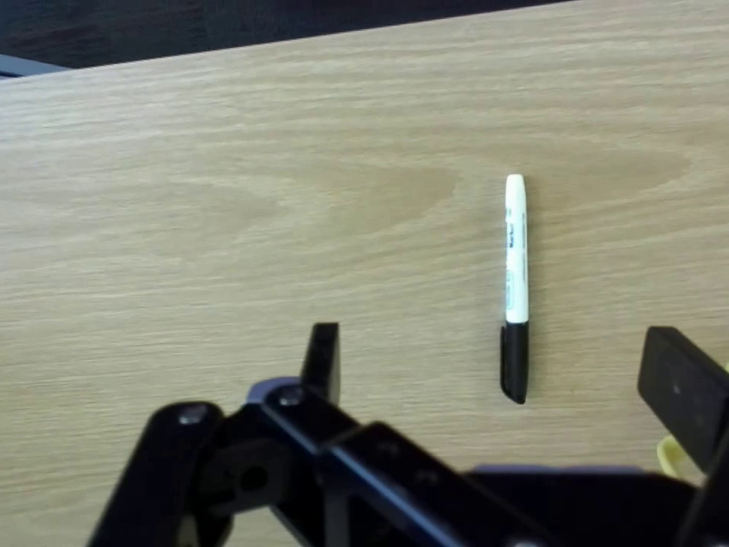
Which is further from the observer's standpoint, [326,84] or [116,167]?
[116,167]

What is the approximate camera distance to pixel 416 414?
0.36 metres

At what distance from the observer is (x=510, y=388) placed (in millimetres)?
333

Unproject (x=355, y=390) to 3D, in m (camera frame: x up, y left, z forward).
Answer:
(-0.076, 0.006, 0.361)

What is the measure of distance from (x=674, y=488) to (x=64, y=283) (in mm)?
372

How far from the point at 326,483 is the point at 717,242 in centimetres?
30.3

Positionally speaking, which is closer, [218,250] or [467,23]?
[467,23]

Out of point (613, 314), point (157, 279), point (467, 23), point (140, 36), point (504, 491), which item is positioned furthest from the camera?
point (140, 36)

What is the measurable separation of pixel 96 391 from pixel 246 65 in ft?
0.78

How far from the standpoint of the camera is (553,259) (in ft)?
1.06

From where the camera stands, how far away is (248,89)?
325 mm

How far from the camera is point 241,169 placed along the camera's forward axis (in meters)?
0.34

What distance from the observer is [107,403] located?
387 mm

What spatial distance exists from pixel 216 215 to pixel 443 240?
0.14m

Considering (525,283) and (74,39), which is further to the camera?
(74,39)

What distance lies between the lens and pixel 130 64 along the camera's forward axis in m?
0.33

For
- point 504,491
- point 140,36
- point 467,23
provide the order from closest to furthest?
point 504,491 → point 467,23 → point 140,36

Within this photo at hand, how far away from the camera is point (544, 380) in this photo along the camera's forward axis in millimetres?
343

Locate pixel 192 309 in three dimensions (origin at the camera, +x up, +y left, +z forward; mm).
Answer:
(-23, 110, 362)

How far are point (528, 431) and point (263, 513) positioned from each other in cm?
19.3

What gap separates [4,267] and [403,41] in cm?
28.9

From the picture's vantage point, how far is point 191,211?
1.136ft

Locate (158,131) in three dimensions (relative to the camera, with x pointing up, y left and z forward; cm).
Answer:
(8.4, 12.2, 33.7)
